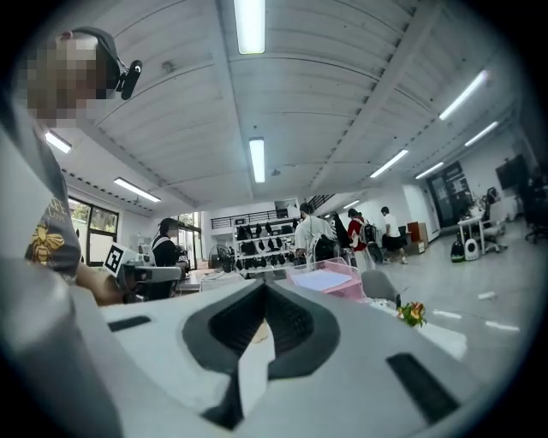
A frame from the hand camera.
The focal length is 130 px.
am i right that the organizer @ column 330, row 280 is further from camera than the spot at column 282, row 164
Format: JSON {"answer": false}
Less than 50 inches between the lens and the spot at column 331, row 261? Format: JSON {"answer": true}
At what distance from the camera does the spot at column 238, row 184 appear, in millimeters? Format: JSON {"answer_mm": 3324}
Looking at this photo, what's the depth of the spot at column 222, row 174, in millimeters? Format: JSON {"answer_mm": 2687}
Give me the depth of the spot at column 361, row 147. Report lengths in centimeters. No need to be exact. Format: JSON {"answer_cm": 228}
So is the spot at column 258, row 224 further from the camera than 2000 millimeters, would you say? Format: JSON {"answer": true}
